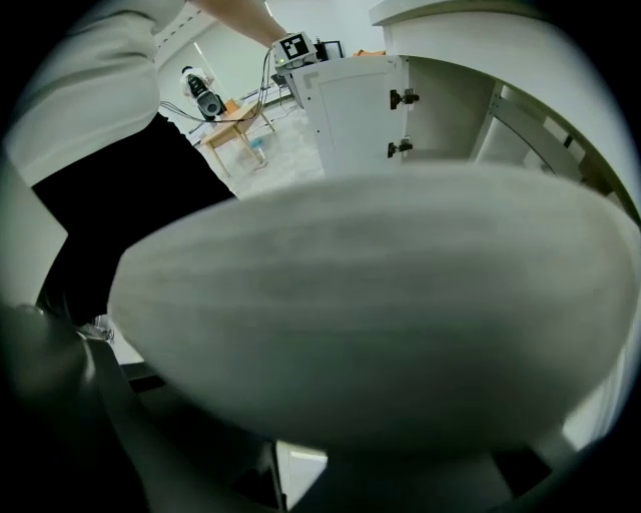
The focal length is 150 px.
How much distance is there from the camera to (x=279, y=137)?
1441 mm

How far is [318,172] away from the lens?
1.005m

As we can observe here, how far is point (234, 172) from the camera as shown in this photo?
4.397ft

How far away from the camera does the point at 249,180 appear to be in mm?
1186

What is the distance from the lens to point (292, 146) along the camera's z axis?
1265 millimetres

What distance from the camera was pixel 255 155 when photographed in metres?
1.206
